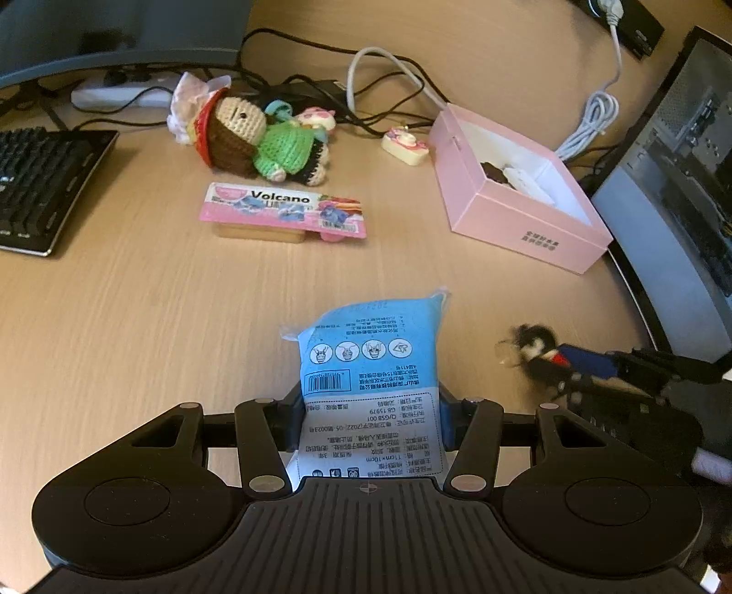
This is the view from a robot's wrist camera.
How far does the surface at (x=452, y=77) sit from the surface at (x=408, y=124) in cm? A rough figure will do. Spell it out.
=> Ten centimetres
Who is nearer to the camera, the surface at (x=83, y=363) or the surface at (x=654, y=328)?
=> The surface at (x=83, y=363)
camera to the surface at (x=577, y=230) distance pls
I need it in cm. A rough figure will do. Spell it out.
=> Thirty-one centimetres
Given 30 centimetres, is the surface at (x=408, y=124) nearer the camera than that? (Y/N)
=> N
